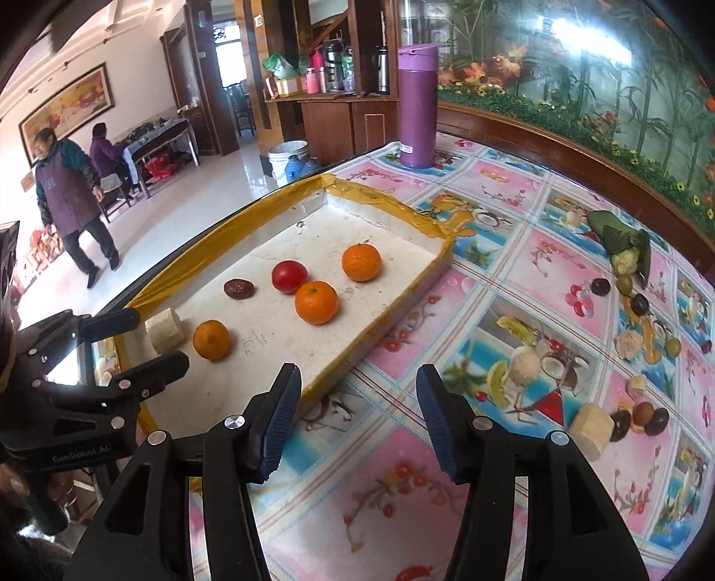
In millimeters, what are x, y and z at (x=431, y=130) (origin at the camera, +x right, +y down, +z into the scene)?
(124, -274, 376)

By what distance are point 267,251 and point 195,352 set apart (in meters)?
0.134

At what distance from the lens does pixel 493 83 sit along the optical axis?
0.807m

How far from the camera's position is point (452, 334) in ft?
0.695

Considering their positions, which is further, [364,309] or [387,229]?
[387,229]

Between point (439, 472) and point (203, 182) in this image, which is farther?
point (203, 182)

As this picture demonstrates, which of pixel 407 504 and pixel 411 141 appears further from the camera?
pixel 411 141

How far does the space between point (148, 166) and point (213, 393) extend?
427.3 cm

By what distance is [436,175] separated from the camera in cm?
40.0

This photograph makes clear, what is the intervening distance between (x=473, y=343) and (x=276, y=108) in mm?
2134

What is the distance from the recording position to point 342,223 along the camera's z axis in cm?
31.0

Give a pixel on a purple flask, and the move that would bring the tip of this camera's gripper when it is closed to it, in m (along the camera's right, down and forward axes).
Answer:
(418,104), offset (0.096, -0.337, 0.213)

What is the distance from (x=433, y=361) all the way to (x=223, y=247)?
0.232m

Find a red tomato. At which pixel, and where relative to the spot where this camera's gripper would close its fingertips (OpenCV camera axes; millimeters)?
[289, 276], offset (-58, -56, 106)

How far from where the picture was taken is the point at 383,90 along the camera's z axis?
1.211 metres

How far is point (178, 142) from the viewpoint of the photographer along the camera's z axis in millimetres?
2891

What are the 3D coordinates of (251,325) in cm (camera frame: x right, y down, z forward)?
(-9.1, 2.4, 22.8)

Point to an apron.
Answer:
[72,201]

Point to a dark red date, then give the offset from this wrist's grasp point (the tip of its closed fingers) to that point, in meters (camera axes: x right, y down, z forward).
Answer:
(238, 288), offset (-0.110, -0.046, 0.113)

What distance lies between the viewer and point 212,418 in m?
0.172

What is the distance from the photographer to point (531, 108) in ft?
2.573
